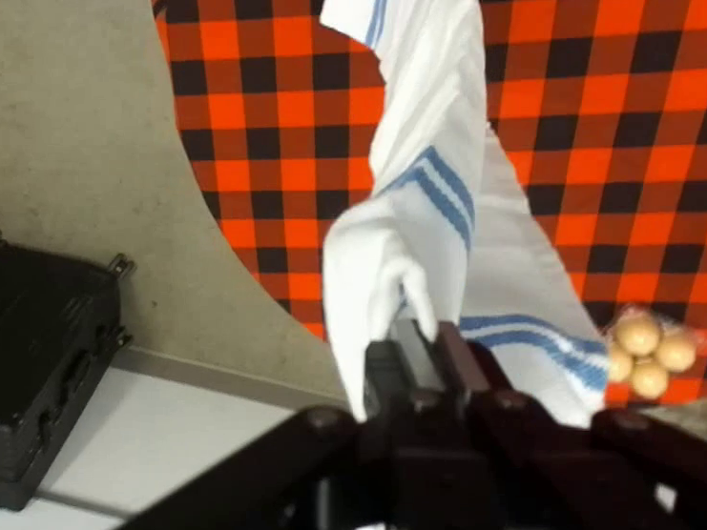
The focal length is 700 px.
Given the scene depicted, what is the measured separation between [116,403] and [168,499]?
5.901ft

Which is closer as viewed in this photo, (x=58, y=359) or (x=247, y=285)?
(x=58, y=359)

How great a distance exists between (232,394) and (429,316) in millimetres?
1756

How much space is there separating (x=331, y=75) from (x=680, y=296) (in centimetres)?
48.2

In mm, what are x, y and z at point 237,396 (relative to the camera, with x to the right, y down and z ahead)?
(-315, 355, 1858)

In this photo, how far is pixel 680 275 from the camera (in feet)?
2.775

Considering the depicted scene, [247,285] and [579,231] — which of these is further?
[247,285]

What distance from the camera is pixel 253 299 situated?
183.8cm

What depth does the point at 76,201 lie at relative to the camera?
1.775 meters

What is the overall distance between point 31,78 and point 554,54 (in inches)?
52.17

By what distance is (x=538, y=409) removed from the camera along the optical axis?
130 millimetres

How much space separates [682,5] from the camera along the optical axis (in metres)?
0.703

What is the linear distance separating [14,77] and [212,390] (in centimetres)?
92.4

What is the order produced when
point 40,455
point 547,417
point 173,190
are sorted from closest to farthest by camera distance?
point 547,417 < point 40,455 < point 173,190

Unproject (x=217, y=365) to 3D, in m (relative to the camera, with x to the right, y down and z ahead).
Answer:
(-0.392, 0.289, 1.974)

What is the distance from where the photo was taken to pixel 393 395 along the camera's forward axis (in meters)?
0.146

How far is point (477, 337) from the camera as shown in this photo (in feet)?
0.613

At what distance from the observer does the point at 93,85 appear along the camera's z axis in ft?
5.262

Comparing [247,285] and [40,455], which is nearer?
[40,455]

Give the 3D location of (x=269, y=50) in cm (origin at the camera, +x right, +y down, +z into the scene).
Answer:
(-9.3, -23.5, 77.2)

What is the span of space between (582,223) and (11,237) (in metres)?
1.582

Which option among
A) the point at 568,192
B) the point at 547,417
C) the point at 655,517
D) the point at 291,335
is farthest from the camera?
the point at 291,335

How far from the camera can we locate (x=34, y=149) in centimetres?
171.4
